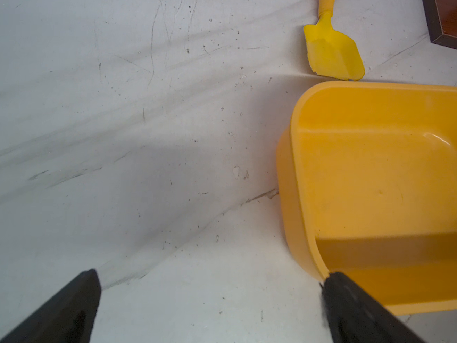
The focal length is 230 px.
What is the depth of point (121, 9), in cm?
27.6
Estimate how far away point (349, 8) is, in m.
0.329
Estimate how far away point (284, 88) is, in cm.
27.3
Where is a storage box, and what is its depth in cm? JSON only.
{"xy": [392, 178], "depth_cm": 25.3}
